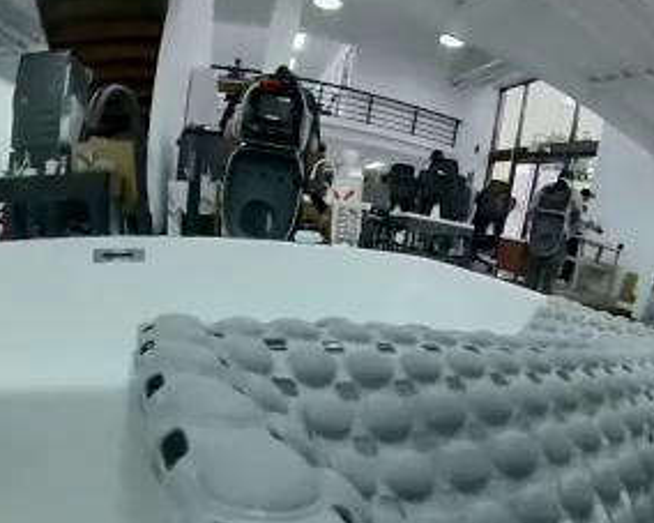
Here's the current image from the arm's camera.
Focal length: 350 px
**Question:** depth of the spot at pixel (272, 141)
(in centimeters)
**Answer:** About 159.1 cm

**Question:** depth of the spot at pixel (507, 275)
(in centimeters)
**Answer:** About 349.5 cm

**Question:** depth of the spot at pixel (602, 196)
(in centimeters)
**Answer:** About 448.1 cm

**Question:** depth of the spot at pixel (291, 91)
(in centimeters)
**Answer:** About 158.0 cm

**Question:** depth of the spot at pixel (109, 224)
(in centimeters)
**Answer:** About 249.3 cm

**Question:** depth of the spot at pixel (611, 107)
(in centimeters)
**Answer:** About 341.5 cm

